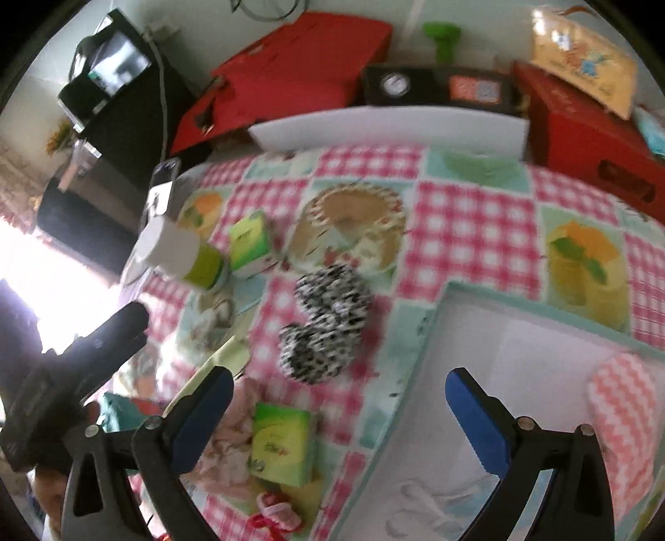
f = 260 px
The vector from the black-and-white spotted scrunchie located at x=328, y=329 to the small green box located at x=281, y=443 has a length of 9 centimeters.
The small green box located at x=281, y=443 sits 16 centimeters from the camera.
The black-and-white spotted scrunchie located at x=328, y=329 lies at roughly 17 centimeters from the camera.
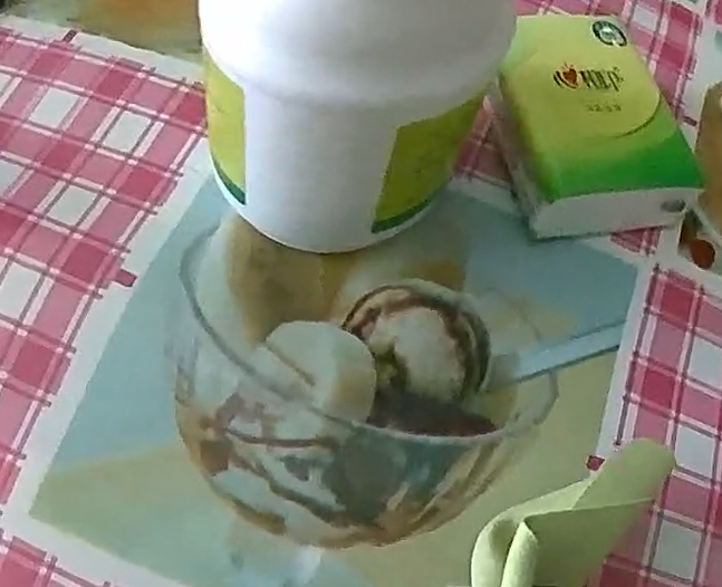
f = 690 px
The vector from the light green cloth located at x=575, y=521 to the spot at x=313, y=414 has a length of 6 centimeters.
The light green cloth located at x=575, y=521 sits 12 centimeters from the camera.
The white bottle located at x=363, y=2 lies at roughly 10 centimeters from the camera.
